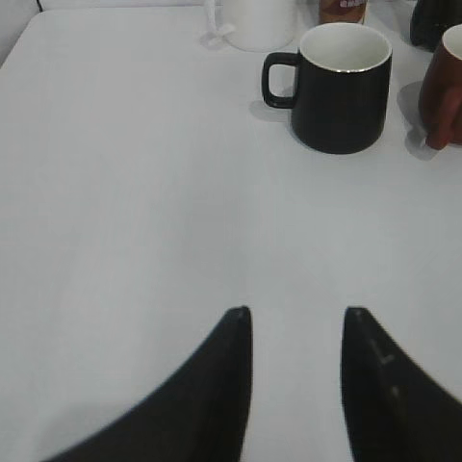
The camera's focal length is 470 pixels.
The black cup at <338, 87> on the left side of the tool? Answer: no
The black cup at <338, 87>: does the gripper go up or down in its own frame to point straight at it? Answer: up
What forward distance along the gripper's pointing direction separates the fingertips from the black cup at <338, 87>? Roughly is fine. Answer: 30 cm
